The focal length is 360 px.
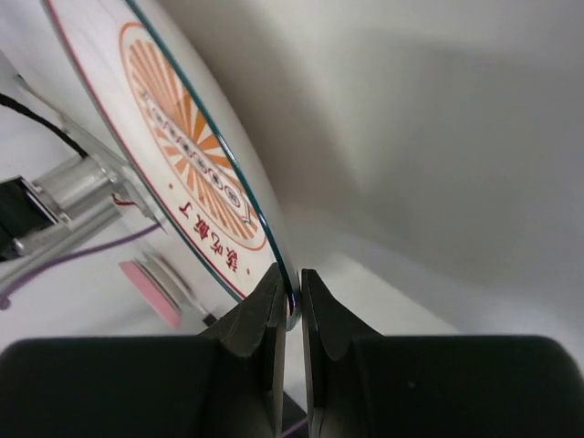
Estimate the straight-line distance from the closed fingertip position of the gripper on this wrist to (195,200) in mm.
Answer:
107

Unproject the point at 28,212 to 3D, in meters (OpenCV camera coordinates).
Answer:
(-0.309, -0.013, 0.406)

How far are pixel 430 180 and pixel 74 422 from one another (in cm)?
9.0

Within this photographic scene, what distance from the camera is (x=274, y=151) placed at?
0.475 feet

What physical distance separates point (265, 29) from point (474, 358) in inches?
3.98

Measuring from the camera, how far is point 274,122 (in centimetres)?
13.1

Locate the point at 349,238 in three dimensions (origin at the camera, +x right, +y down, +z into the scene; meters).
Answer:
(0.021, 0.006, 0.150)

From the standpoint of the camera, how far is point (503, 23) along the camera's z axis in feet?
0.198

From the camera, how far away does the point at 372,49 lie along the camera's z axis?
8.2 centimetres

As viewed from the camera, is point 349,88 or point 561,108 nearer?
point 561,108

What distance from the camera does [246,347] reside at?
0.070m

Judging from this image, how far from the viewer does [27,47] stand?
14.82 inches

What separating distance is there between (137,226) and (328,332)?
2.531ft

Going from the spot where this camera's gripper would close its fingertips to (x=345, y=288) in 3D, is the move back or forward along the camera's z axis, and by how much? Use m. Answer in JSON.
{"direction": "forward", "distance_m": 0.039}

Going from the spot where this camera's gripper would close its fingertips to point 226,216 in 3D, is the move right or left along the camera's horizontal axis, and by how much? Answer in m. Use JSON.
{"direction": "left", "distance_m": 0.037}

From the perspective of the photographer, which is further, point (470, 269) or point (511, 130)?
point (470, 269)

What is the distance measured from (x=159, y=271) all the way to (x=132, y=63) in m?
0.701

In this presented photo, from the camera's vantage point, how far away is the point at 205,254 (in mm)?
255

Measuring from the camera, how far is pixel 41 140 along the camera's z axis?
2.358ft

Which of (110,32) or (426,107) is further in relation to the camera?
(110,32)

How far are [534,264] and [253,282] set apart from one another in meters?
0.153

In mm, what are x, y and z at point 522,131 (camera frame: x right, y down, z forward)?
(44, -18, 70)

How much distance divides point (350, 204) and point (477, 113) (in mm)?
62

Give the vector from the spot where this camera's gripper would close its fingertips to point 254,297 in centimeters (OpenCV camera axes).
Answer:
(-1.0, 0.0, -4.2)

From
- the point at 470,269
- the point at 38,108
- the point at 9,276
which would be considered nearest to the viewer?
the point at 470,269

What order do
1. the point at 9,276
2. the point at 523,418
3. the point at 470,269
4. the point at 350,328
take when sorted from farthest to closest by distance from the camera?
the point at 9,276 → the point at 470,269 → the point at 350,328 → the point at 523,418

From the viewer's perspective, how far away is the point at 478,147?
0.079 meters
